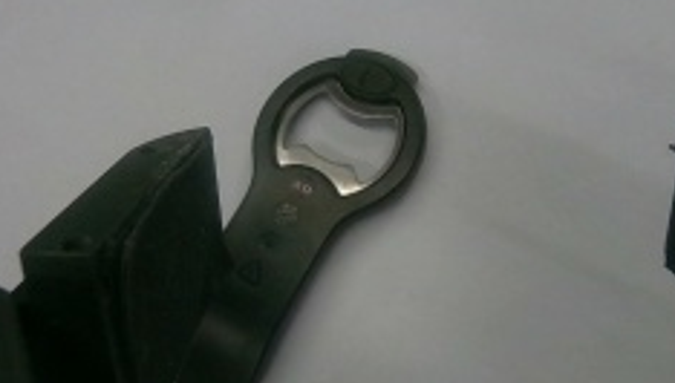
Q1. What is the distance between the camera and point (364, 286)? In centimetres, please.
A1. around 15.7 cm

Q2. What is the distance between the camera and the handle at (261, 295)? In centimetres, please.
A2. around 15.5 cm

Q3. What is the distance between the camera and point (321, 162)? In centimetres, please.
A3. around 16.7 cm

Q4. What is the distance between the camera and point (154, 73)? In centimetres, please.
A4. around 19.5 cm

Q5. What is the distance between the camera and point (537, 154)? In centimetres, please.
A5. around 15.3 cm

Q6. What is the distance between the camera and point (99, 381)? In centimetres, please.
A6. around 7.3 cm

